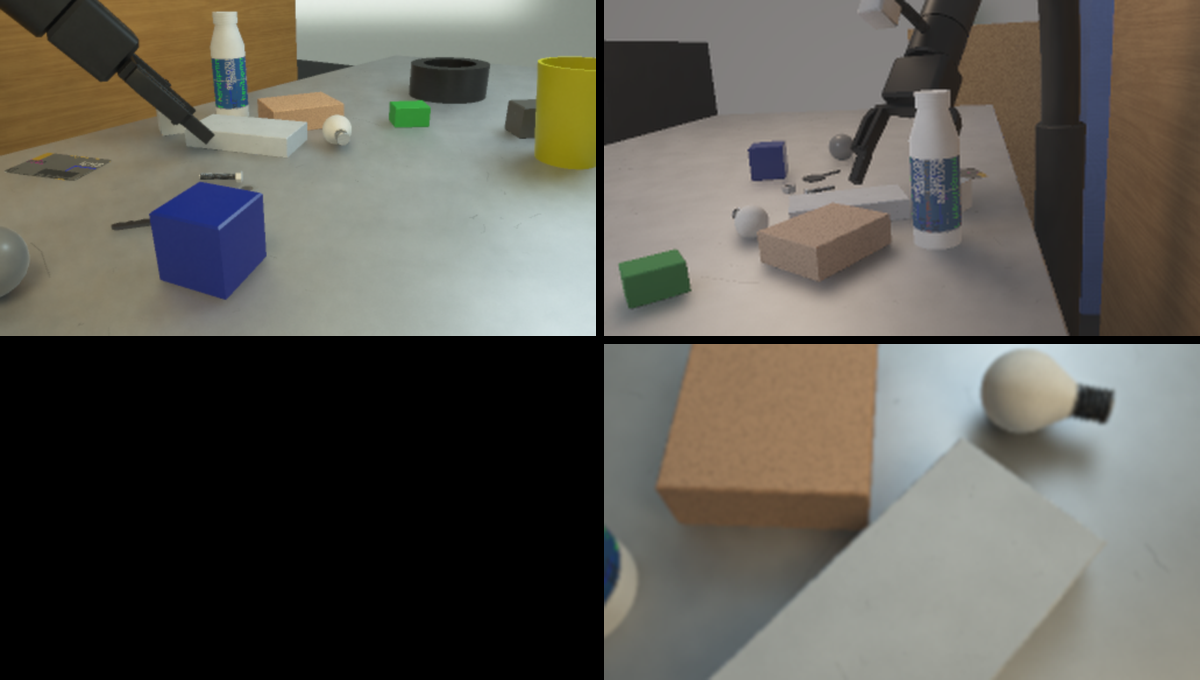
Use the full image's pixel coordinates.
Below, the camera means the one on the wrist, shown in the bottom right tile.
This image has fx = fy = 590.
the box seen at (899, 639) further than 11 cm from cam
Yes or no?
Yes
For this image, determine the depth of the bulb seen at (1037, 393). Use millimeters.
Approx. 213 mm
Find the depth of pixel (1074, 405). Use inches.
Approx. 8.7 in
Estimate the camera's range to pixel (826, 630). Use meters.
Approx. 0.177 m
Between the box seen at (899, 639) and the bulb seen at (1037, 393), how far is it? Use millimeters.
Approx. 101 mm
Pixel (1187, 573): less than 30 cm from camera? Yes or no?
Yes
